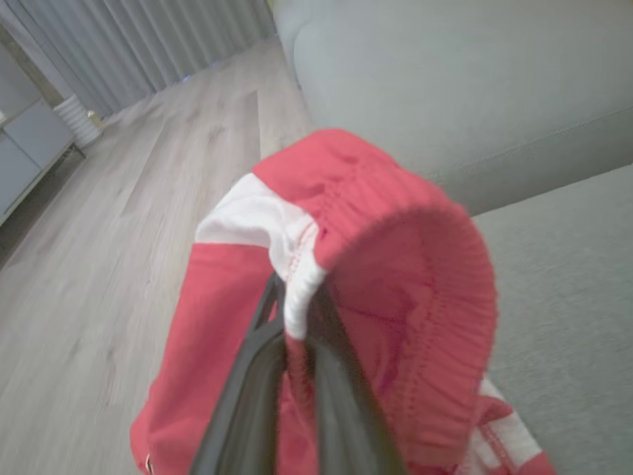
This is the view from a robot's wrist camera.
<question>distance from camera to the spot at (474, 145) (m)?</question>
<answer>0.42</answer>
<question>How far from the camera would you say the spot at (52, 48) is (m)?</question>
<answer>2.84</answer>
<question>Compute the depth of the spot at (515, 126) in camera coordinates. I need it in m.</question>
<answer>0.42</answer>
